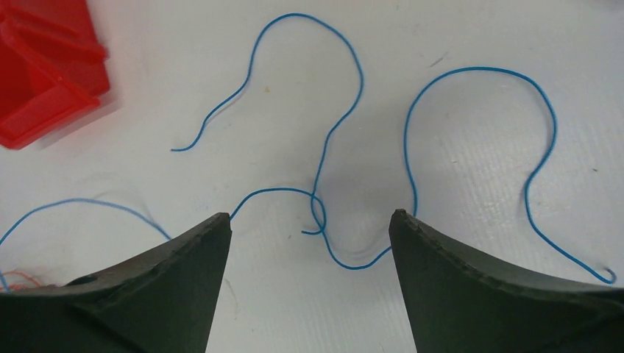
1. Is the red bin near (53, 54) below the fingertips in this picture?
No.
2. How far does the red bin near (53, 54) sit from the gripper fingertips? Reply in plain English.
The red bin near (53, 54) is 249 millimetres away.
